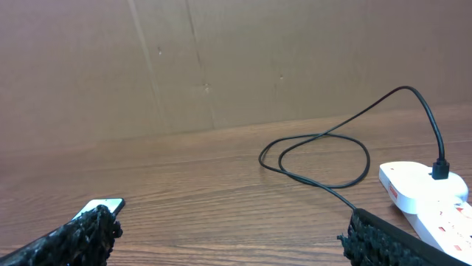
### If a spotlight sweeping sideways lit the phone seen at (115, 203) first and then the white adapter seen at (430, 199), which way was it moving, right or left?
right

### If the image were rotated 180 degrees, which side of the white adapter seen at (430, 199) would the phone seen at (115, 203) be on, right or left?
right

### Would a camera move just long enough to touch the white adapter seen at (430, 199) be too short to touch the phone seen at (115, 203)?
yes

